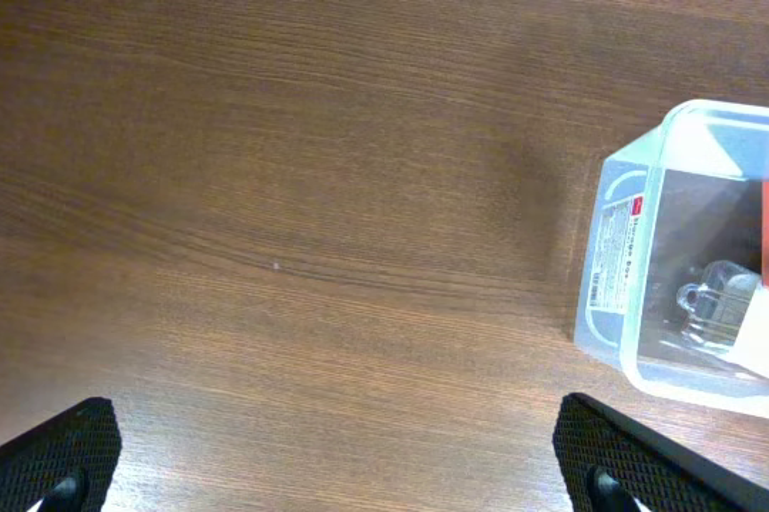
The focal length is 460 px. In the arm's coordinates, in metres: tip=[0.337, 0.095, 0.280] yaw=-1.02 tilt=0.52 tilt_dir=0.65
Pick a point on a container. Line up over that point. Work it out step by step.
Container: pixel (672, 251)
Spot straight below the gripper: (357, 318)
Gap right in the image: about 0.257 m
Gap up in the image: about 0.058 m
Image right, in the arm's axes = (cos(yaw), sin(yaw)) = (cos(-1.02), sin(-1.02)) = (0.523, -0.852)
Image up, in the arm's axes = (-sin(yaw), cos(yaw)) = (0.852, 0.523)
Move = gap right * image right + gap up * image up = 0.257 * (0.523, -0.852) + 0.058 * (0.852, 0.523) = (0.184, -0.189) m
New position = tip + move = (0.337, 0.095) + (0.184, -0.189) = (0.521, -0.094) m
Distance to move = sqrt(0.184^2 + (-0.189)^2) = 0.264 m
Lined up to begin with (within 0.02 m)? 0.264 >= 0.02, so no
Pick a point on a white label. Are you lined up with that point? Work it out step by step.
White label: pixel (618, 222)
Spot straight below the gripper: (357, 318)
Gap right in the image: about 0.181 m
Gap up in the image: about 0.073 m
Image right, in the arm's axes = (cos(yaw), sin(yaw)) = (cos(-1.02), sin(-1.02)) = (0.523, -0.852)
Image up, in the arm's axes = (-sin(yaw), cos(yaw)) = (0.852, 0.523)
Move = gap right * image right + gap up * image up = 0.181 * (0.523, -0.852) + 0.073 * (0.852, 0.523) = (0.157, -0.116) m
New position = tip + move = (0.337, 0.095) + (0.157, -0.116) = (0.494, -0.021) m
Distance to move = sqrt(0.157^2 + (-0.116)^2) = 0.195 m
Lined up (within 0.02 m)? 0.195 >= 0.02, so no
